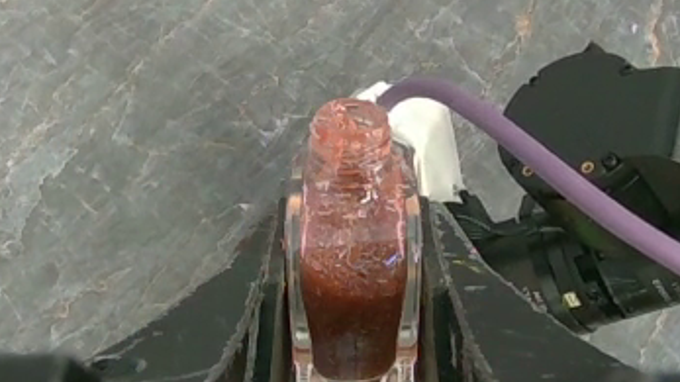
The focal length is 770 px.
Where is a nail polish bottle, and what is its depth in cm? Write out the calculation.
Pixel: (351, 218)
Endpoints: (287, 251), (420, 251)
Span in the image = 420 - 287 = 133 px
Physical span ≈ 1.9 cm
Depth = focal length · physical span / span in the image = 770 · 1.9 / 133 = 11.0 cm
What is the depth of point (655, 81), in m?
0.25
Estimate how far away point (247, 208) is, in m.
0.46
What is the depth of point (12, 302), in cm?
40.7
